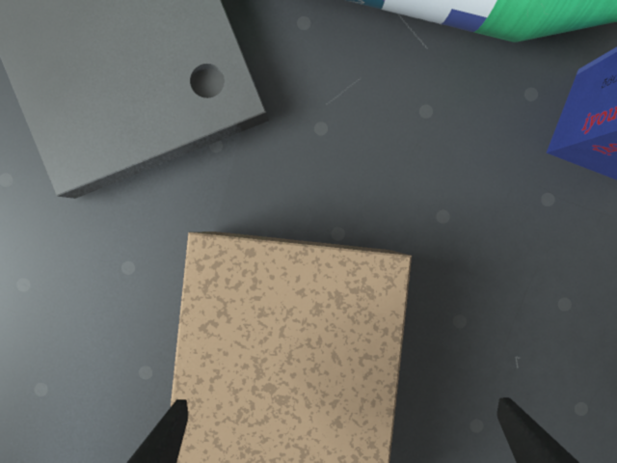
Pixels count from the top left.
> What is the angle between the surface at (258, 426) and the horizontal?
0 deg
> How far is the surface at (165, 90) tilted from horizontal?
0 deg
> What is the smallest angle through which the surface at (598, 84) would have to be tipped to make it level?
90 deg
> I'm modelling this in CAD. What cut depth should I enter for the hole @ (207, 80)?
0.7cm
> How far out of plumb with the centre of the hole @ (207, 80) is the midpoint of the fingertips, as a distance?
12.9cm
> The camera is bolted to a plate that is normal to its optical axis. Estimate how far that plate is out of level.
0 deg
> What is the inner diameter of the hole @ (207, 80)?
1.5cm
